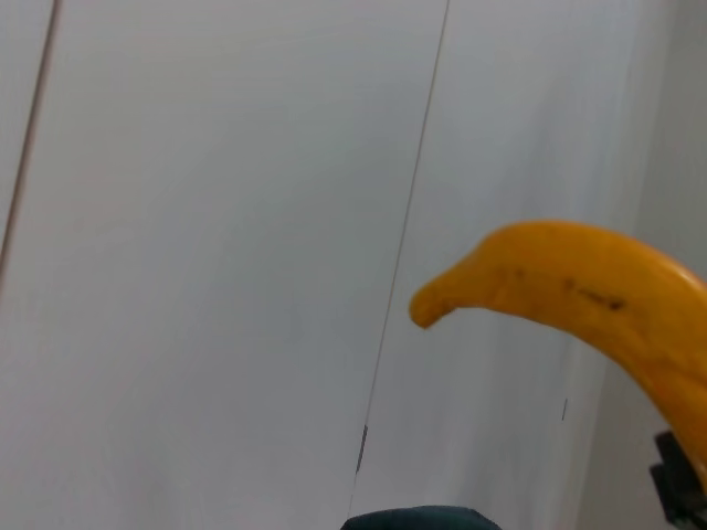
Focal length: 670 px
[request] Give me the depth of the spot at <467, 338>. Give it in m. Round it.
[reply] Approx. 0.81 m
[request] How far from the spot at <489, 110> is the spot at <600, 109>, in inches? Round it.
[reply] Approx. 19 in
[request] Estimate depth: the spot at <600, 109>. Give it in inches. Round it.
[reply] Approx. 45 in
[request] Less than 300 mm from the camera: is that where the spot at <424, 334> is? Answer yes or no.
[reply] No
